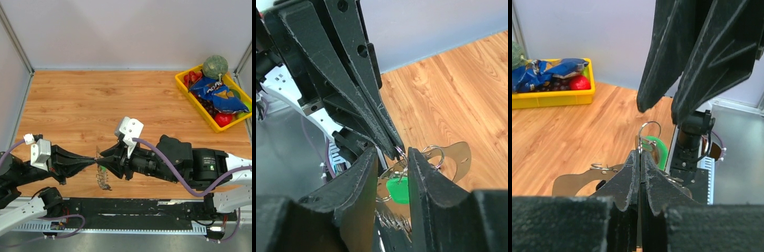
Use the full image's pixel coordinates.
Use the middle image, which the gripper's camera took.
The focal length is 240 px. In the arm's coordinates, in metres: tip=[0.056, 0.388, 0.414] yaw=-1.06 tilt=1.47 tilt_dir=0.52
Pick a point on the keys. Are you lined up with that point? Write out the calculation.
Keys: at (399, 191)
Where the gripper would land if lowered straight down: (417, 243)
Offset right in the image: about 0.005 m, after correcting for the viewing angle (in raw pixels, the point is left of the landing spot)
Offset up in the image: about -0.010 m, after correcting for the viewing angle (in raw pixels, the point is above the landing spot)
Image right, in the arm's axes = (cos(yaw), sin(yaw)) = (cos(-1.06), sin(-1.06)) = (0.489, -0.872)
Image up, in the arm's axes = (-sin(yaw), cos(yaw)) = (0.872, 0.489)
Move = offset right * image right + offset up * image up = 0.005 * (0.489, -0.872) + (-0.010) * (0.872, 0.489) = (-0.006, -0.009) m
New position = tip + move = (0.056, 0.388) + (-0.006, -0.009) = (0.050, 0.379) m
Distance to move = sqrt((-0.006)^2 + (-0.009)^2) = 0.011 m
Lined up (within 0.02 m)? 0.011 < 0.02, so yes
